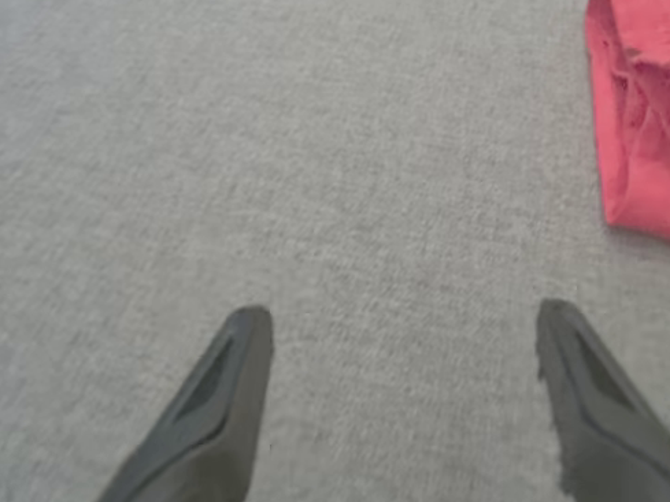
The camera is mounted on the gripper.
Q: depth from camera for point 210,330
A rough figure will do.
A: about 155mm
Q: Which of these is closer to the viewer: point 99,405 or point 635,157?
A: point 99,405
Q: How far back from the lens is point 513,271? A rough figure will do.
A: about 166mm
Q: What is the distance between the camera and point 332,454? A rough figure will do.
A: about 139mm
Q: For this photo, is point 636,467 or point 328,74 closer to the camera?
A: point 636,467
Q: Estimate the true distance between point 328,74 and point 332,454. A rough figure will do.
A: about 123mm
